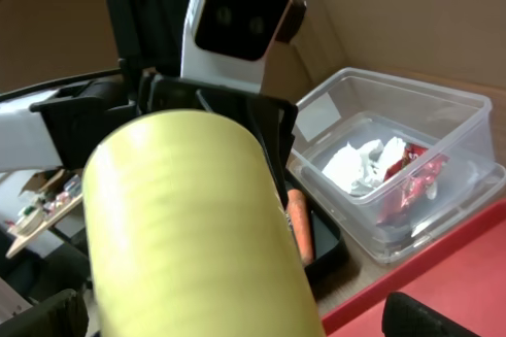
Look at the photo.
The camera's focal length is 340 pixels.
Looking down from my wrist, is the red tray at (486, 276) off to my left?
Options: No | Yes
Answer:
No
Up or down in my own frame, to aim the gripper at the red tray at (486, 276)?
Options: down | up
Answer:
down
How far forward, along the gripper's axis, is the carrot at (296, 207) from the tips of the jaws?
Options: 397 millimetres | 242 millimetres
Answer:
397 millimetres
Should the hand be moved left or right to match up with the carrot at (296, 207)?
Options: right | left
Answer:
right
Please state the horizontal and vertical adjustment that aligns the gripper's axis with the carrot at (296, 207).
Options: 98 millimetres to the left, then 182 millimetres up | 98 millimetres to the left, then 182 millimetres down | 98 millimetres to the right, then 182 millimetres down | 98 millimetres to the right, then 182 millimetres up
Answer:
98 millimetres to the right, then 182 millimetres down
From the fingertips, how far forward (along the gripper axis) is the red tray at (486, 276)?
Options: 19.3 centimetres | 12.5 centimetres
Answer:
19.3 centimetres
